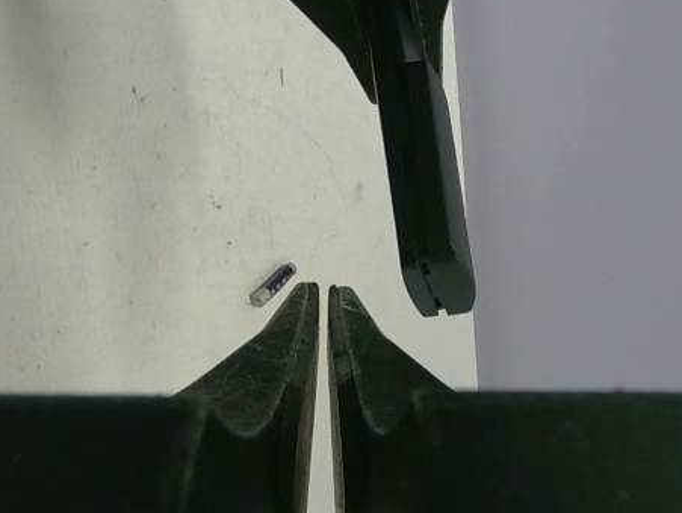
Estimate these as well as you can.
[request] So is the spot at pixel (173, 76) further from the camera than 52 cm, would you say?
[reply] Nope.
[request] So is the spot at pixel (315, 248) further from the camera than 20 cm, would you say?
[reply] Yep.
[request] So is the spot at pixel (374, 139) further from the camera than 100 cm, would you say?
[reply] Nope.
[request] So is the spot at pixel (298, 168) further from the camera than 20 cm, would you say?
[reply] Yep.
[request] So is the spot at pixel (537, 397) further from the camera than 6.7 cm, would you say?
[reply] Nope.
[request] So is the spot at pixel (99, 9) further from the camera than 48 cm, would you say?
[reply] Nope.
